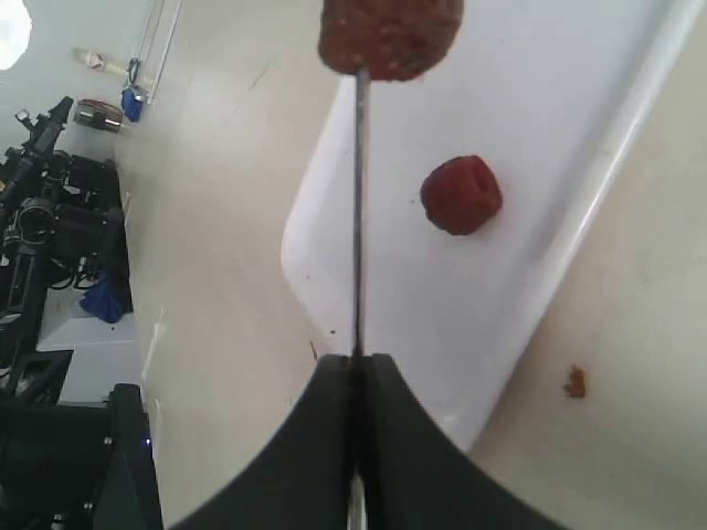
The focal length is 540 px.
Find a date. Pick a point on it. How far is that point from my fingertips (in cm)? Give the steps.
Where the fingertips would meet: pixel (358, 396), depth ≈ 12.0 cm
Date: pixel (462, 194), depth ≈ 17.6 cm
Ahead = object depth - fingertip depth = 17.6 - 12.0 = 5.6 cm
Right of the fingertips ≈ 3.4 cm
Down from the fingertips ≈ -5.0 cm
Total distance = sqrt(ahead^2 + right^2 + down^2) = sqrt(5.6^2 + 3.4^2 + (-5.0)^2) = 8.2 cm
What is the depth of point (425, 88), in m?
0.24
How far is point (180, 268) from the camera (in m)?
0.59
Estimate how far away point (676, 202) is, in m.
0.14
